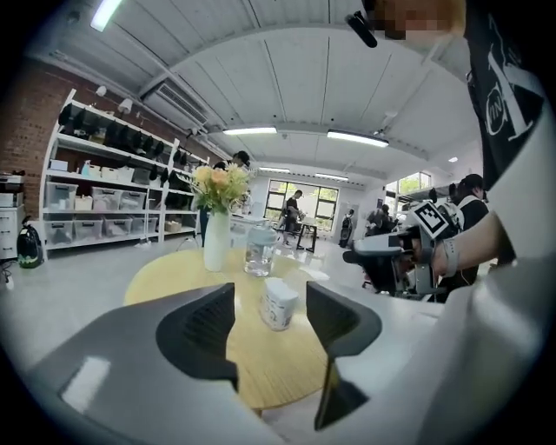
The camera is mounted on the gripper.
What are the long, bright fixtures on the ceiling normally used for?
They are used to light the room.
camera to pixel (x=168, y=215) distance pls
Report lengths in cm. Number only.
258
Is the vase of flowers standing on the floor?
No, it's on the table
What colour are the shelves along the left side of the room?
White
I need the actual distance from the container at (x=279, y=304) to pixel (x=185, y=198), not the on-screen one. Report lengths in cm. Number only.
313
